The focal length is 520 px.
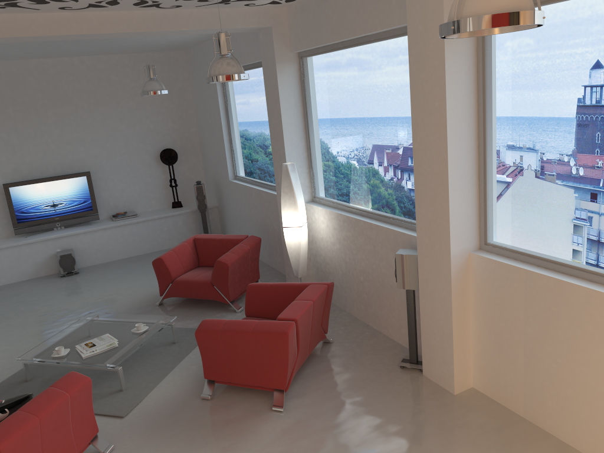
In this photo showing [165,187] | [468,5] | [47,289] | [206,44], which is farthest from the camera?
[165,187]

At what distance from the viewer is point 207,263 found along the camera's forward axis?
7161mm

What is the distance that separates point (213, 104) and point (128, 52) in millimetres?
1816

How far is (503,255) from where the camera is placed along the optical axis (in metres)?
3.96

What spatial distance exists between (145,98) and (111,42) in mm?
2025

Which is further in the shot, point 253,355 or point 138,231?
point 138,231

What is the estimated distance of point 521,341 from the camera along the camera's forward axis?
384cm

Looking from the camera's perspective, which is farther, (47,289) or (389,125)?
(47,289)

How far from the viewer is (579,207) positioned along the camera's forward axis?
3349 millimetres

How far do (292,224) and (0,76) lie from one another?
5873 millimetres

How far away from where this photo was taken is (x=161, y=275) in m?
6.73

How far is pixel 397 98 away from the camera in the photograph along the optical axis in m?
4.74

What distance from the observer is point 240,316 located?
6.34 metres

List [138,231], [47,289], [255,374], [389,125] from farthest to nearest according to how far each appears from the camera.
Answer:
[138,231] → [47,289] → [389,125] → [255,374]

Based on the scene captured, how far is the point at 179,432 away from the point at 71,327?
2.28m

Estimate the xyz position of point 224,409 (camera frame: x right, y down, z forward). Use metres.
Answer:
(-0.66, 1.56, 4.48)

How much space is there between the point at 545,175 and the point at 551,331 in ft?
3.49

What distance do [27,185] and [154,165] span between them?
217 centimetres

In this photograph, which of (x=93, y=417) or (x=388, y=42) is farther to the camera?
(x=388, y=42)

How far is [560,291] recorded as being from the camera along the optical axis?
346 cm

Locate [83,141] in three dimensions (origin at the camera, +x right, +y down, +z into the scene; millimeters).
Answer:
(-3849, -1491, 9212)

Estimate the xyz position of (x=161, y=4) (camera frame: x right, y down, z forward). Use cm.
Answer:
(-136, -215, 507)

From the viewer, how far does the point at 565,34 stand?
10.5 feet
